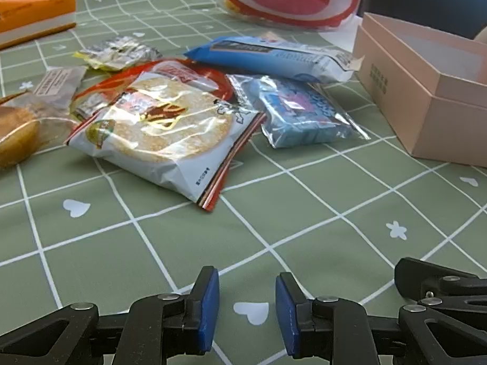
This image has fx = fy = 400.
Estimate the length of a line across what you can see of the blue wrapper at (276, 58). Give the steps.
Physical size ≈ 13.9 cm
Opposite edges: (194, 48), (357, 69)
Apparent size = √((357 − 194)² + (69 − 48)²) = 164 px
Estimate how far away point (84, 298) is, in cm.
15.5
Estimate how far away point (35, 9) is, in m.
0.403
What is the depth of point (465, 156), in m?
0.277
